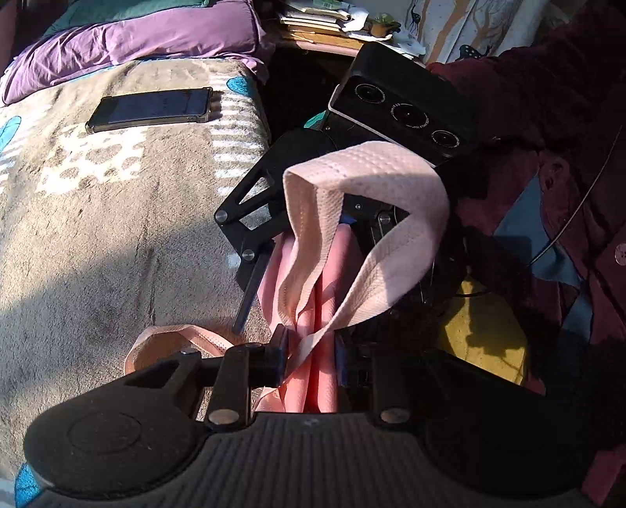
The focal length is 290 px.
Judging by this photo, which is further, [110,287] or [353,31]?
[353,31]

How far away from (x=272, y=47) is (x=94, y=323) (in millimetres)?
564

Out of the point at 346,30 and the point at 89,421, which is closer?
the point at 89,421

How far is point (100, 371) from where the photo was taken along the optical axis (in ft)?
0.503

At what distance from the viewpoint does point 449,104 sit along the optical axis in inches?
4.91

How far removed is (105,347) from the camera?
163 millimetres

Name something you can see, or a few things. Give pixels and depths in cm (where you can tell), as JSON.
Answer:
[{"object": "pink shopping bag", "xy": [337, 270]}, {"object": "patterned blanket", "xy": [98, 235], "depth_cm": 20.0}, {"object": "phone", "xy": [149, 108], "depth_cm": 29.1}]

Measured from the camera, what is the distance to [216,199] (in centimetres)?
24.9

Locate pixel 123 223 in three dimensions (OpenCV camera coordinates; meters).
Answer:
(-0.158, -0.032, 0.212)

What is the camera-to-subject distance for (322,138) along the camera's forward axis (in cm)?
16.8

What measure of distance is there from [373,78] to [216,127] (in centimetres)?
24.3

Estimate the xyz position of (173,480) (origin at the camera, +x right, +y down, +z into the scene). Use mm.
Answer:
(-24, 39, 36)

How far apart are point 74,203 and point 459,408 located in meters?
0.314

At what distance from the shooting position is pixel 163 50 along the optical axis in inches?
14.52

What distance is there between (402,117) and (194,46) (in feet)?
1.533

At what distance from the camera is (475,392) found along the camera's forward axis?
6.3 centimetres

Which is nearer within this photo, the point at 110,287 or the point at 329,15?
the point at 110,287

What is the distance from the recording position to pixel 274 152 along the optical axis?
16.7 centimetres
